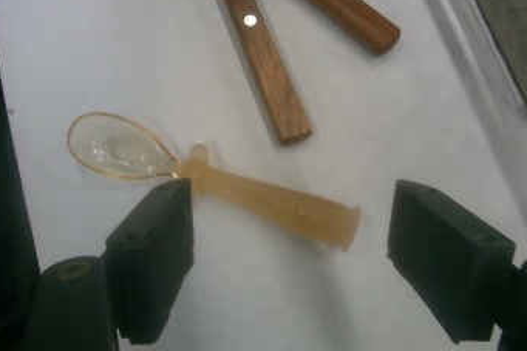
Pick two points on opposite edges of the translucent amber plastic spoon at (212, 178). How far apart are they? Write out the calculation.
Actual span ≈ 13.8 cm
Endpoints: (70, 131), (356, 226)
Span in the image = √((356 - 70)² + (226 - 131)²) = 301 px
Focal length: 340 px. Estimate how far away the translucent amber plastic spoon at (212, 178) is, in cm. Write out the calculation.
Depth = focal length × actual span / span in the image = 340 × 13.8 / 301 = 15.6 cm
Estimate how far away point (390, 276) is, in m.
0.151
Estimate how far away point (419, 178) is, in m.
0.159
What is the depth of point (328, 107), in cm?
16.4
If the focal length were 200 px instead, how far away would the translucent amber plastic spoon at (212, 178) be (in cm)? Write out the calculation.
Depth = focal length × actual span / span in the image = 200 × 13.8 / 301 = 9.2 cm
